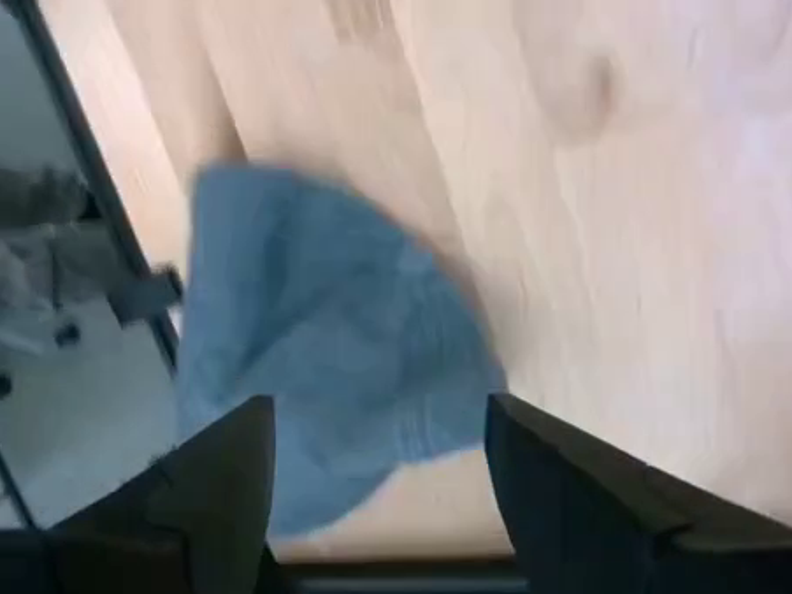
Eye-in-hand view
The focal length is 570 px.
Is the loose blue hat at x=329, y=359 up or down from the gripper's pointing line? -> down
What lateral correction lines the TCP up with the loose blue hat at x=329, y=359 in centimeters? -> left: 0.8
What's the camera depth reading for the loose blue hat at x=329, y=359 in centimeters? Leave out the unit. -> 26.3
